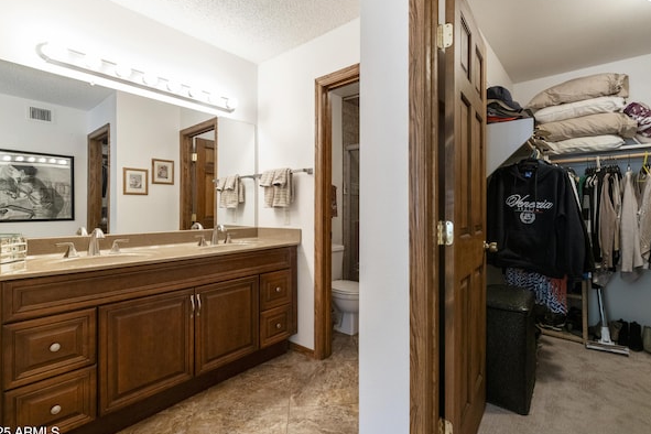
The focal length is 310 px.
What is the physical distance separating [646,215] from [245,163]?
3.29 metres

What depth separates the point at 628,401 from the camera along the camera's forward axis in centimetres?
181

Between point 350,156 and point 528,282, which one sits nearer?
point 528,282

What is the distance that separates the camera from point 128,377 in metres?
1.62

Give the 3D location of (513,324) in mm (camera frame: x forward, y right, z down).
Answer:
(1672, 1021, 581)

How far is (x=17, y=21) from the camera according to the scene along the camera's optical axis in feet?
5.71

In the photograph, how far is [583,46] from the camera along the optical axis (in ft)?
8.24

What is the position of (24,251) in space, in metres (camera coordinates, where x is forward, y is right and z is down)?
(1.65, -1.55, 0.18)

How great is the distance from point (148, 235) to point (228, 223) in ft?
2.16

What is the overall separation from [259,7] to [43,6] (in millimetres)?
1201

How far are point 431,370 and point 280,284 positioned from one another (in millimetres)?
1609

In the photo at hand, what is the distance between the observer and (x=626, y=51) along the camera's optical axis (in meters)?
2.57

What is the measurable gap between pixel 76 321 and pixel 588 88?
12.9 ft

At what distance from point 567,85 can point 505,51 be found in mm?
709

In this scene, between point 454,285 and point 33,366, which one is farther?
point 33,366

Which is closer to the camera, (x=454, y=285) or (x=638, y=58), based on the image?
(x=454, y=285)

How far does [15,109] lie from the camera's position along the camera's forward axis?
1.78 metres

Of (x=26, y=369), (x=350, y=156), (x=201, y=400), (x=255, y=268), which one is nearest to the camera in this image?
(x=26, y=369)

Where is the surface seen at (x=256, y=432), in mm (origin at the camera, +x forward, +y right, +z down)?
(1622, -356, 1110)

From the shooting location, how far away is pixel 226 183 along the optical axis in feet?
9.03

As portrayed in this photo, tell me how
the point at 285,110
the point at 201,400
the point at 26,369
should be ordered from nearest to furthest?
the point at 26,369 → the point at 201,400 → the point at 285,110

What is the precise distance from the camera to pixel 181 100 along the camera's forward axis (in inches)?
95.9

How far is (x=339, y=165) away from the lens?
370cm
